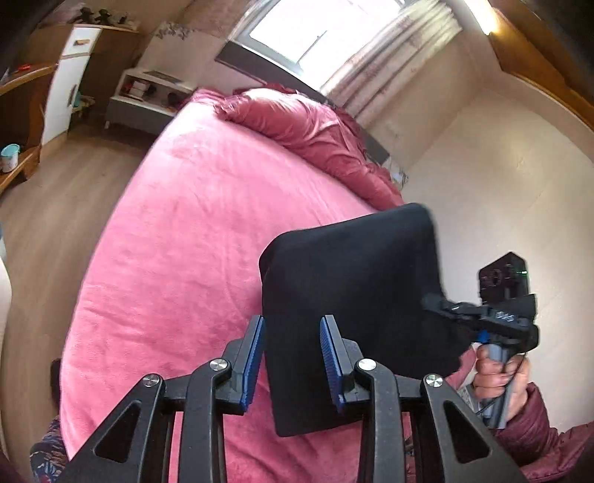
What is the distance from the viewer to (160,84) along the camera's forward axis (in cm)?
101.2

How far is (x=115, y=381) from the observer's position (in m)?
0.150

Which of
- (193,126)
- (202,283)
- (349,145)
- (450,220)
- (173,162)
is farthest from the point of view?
(450,220)

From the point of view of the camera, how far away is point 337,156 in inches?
46.03

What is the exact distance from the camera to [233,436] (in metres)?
0.184

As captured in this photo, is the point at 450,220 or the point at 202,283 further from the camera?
the point at 450,220

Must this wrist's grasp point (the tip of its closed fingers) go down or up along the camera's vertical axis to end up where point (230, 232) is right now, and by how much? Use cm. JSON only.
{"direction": "up", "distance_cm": 8.3}

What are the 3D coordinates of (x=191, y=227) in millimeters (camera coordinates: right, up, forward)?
(-163, 52, 344)

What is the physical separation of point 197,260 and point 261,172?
1.400 feet

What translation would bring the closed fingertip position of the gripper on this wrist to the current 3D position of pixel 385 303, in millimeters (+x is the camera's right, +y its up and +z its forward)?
(88, -5, 68)

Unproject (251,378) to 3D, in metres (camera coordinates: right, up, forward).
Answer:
(-0.016, -0.045, 0.079)

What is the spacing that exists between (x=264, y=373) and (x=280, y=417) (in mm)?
89

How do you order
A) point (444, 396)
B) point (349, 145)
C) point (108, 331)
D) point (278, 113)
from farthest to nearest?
1. point (349, 145)
2. point (278, 113)
3. point (108, 331)
4. point (444, 396)

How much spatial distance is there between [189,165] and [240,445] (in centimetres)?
52.6

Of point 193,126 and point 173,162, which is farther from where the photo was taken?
point 193,126

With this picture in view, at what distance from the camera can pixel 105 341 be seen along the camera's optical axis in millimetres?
168

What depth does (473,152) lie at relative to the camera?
1.723m

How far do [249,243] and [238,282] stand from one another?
0.094 metres

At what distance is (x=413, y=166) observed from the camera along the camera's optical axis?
243.4cm

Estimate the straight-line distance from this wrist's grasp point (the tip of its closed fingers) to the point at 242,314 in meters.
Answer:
0.187

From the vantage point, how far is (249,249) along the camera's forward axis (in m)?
0.390

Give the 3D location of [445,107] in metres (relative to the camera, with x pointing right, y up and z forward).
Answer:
(1.837, 1.832, 1.808)

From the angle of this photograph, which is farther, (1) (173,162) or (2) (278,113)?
(2) (278,113)

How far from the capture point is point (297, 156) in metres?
1.053

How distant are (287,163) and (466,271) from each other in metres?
1.811

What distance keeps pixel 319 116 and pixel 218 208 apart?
3.460 ft

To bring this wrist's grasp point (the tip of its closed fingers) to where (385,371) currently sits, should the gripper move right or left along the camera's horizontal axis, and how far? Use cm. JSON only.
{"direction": "right", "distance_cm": 3.5}
